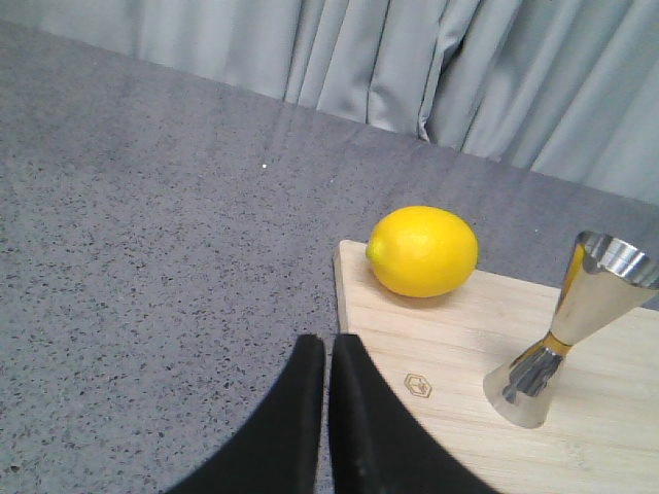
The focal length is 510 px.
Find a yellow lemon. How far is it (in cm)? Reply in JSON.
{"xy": [422, 251], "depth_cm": 33.5}
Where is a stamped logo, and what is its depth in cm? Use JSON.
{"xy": [417, 385], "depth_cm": 30.5}
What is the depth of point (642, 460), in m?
0.31
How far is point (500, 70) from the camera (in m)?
0.69
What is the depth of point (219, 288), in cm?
34.7
